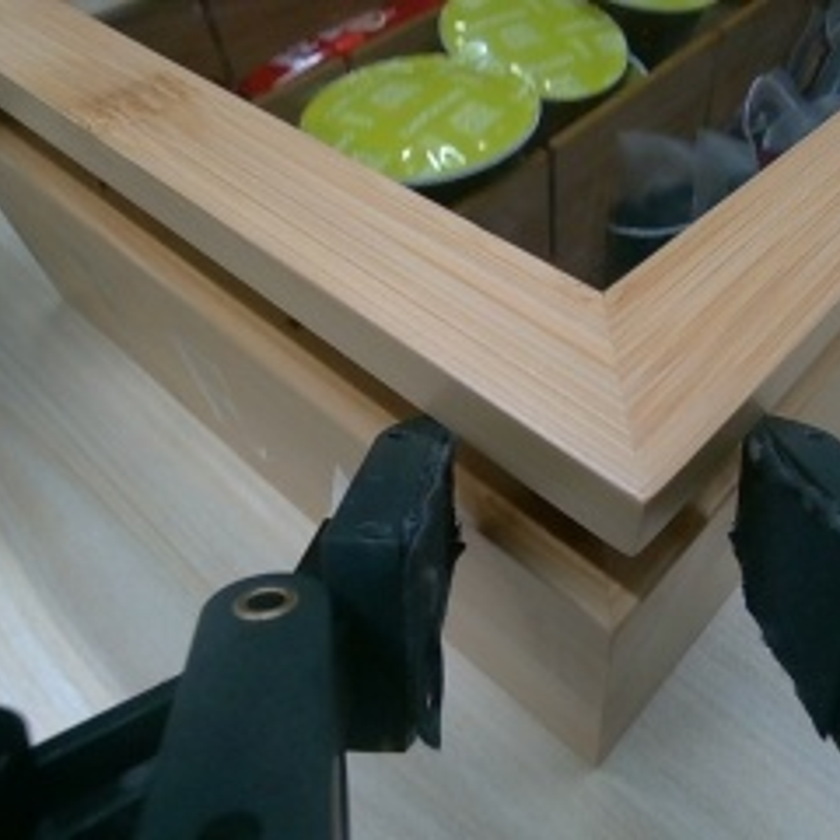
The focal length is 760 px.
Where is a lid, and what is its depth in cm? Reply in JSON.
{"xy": [432, 117], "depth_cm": 16.3}
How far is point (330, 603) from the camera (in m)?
0.07
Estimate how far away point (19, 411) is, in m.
0.23
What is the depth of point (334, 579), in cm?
6.8
